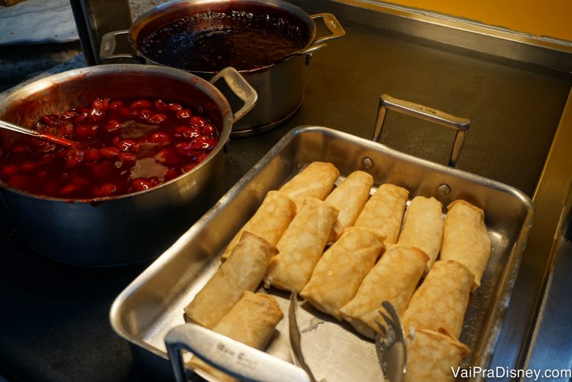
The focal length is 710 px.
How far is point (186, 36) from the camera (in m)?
1.073
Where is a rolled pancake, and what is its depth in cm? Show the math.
Pixel: (232, 280)
Opposite edges: (195, 322), (266, 241)
Apparent span = √((266 - 195)² + (322 - 241)²) = 108 px
Physical span ≈ 12.0 cm
Depth = focal length × physical span / apparent span = 710 × 12.0 / 108 = 78.9 cm
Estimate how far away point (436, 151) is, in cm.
102.3
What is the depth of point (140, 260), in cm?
82.4
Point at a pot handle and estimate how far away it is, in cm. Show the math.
Pixel: (424, 116)
Opposite edges: (379, 106), (466, 135)
Apparent span = √((466 - 379)² + (135 - 106)²) = 92 px
Physical span ≈ 11.5 cm
Depth = focal length × physical span / apparent span = 710 × 11.5 / 92 = 88.8 cm
